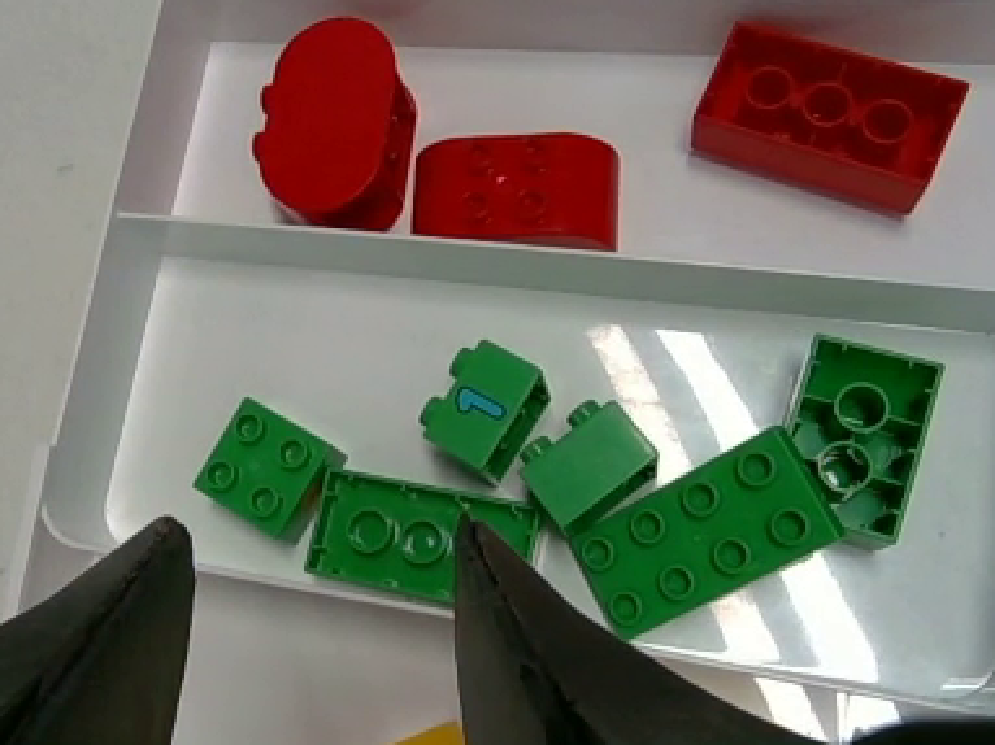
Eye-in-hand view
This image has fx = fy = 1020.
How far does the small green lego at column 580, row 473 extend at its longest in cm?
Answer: Roughly 3.1 centimetres.
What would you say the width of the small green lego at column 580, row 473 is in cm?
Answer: Roughly 2.1 centimetres.
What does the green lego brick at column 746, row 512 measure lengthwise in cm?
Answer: Roughly 6.3 centimetres.
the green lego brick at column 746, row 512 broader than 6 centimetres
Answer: No.
